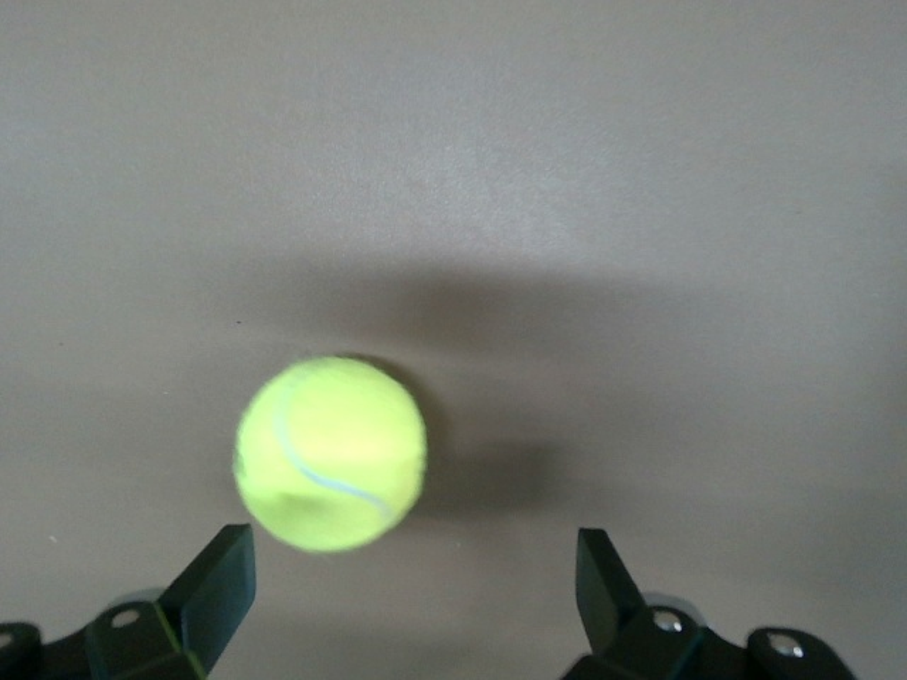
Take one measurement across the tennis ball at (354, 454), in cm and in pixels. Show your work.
Real size ≈ 6.6 cm
Edge pixels: (235, 454), (424, 454)
Apparent size = 424 - 235 = 189 px
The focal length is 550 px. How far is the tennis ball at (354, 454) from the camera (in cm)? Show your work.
Distance = focal length · real size / apparent size = 550 · 6.6 / 189 = 19.2 cm
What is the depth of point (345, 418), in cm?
18.6
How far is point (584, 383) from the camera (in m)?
0.23
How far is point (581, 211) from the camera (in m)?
0.21
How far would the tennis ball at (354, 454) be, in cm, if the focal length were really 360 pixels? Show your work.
Distance = focal length · real size / apparent size = 360 · 6.6 / 189 = 12.6 cm
